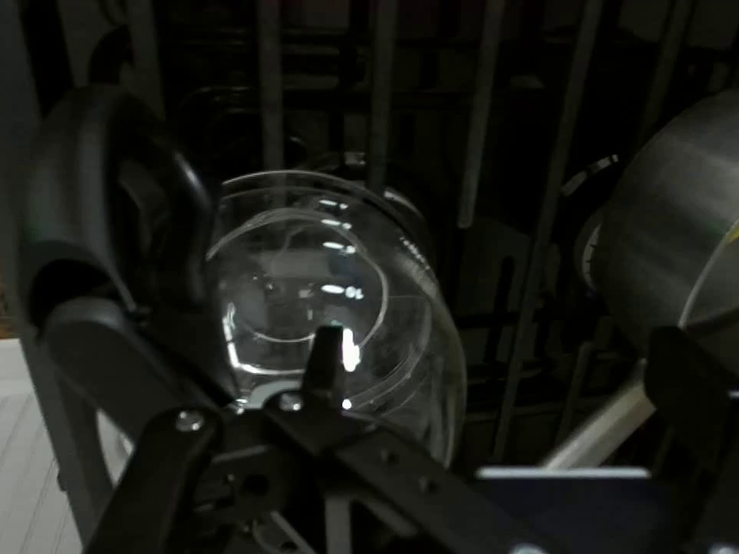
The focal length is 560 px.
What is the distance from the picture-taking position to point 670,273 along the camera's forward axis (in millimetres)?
280

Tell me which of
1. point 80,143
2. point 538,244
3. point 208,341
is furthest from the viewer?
point 538,244

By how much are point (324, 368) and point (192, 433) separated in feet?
0.116

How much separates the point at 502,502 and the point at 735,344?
0.357 metres

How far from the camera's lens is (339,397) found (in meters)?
0.134

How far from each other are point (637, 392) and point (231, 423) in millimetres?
239

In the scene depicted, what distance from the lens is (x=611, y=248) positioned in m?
0.331

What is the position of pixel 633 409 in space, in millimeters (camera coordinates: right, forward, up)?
(135, 284, -68)

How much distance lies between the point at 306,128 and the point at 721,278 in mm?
293

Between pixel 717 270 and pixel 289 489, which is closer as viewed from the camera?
pixel 289 489

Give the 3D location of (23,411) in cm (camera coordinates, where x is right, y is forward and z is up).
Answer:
(-70.5, 118.0, -27.5)

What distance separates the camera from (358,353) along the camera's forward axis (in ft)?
0.740

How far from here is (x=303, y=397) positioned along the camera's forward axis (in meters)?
0.117

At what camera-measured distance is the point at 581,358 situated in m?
0.447

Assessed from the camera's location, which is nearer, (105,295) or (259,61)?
(105,295)

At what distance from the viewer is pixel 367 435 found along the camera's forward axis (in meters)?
0.097

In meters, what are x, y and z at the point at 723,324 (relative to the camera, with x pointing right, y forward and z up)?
(0.241, 0.376, -0.032)

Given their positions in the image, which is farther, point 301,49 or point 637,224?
point 637,224

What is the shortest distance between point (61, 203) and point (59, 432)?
235 mm

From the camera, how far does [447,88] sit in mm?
307

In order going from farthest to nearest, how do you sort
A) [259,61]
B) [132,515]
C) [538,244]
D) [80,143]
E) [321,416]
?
[538,244]
[259,61]
[80,143]
[321,416]
[132,515]

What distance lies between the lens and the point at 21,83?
0.239 m

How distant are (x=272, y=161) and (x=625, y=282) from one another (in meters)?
0.208
